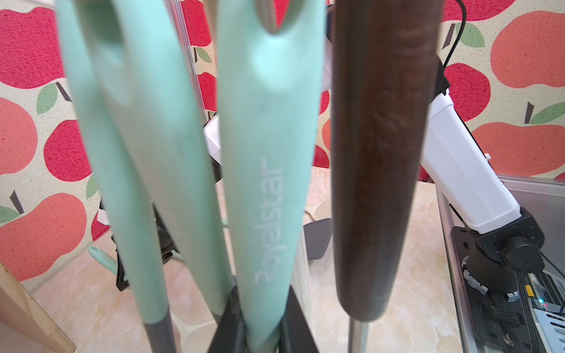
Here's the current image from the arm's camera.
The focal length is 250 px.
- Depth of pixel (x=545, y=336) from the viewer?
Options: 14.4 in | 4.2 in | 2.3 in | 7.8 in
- 14.4 in
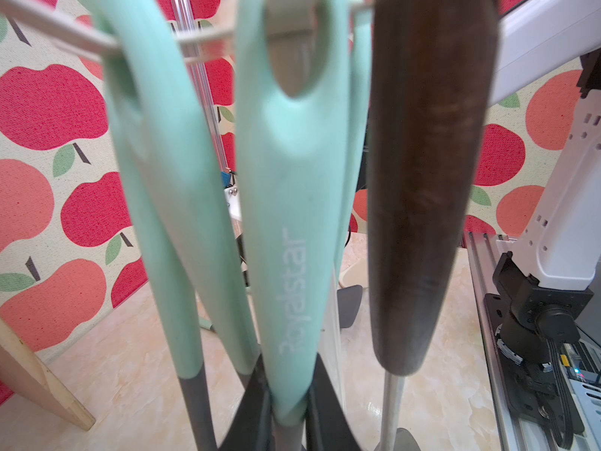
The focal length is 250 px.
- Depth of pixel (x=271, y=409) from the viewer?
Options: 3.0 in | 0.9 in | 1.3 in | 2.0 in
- 3.0 in
